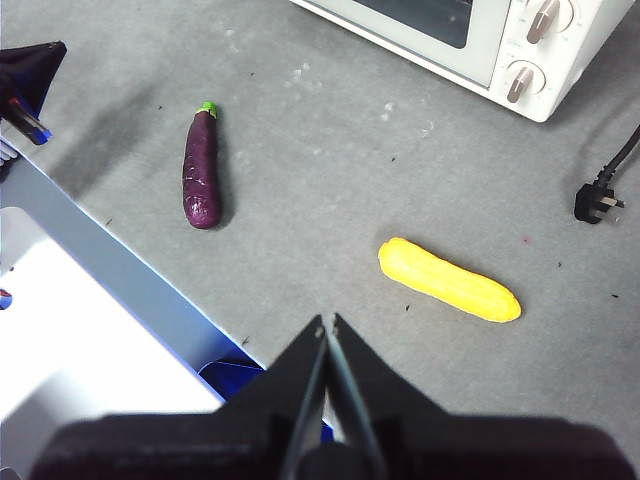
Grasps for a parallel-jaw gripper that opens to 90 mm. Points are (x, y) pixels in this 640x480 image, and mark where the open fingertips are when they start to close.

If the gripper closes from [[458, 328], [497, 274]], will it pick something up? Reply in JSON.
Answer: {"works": true}

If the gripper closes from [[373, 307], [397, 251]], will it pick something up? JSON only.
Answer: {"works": false, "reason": "finger_hits_object"}

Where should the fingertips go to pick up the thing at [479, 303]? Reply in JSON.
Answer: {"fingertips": [[432, 311], [456, 262]]}

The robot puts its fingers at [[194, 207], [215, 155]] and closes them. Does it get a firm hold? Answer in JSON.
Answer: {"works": false, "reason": "too_narrow"}

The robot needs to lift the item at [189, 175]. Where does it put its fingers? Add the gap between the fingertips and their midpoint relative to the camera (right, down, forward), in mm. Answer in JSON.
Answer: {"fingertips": [[177, 204], [231, 154]], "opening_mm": 82, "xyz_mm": [-136, -66, 501]}

